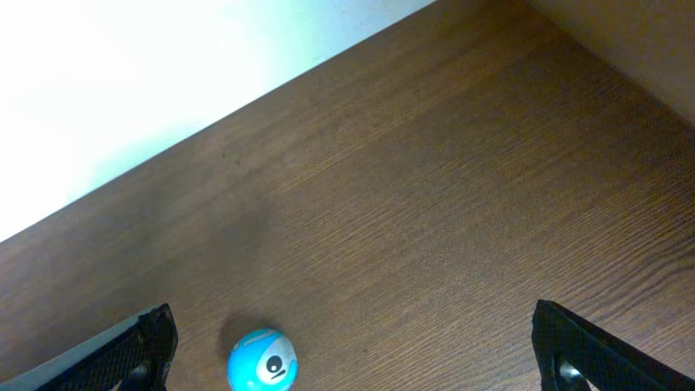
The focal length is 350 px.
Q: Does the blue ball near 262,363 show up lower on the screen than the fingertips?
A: yes
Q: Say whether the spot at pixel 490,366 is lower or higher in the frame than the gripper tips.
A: lower
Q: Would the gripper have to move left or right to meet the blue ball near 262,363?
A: left
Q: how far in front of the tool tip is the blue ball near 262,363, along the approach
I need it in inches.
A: 5.0
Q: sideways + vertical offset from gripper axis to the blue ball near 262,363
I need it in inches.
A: left by 2.6, then down by 6.7
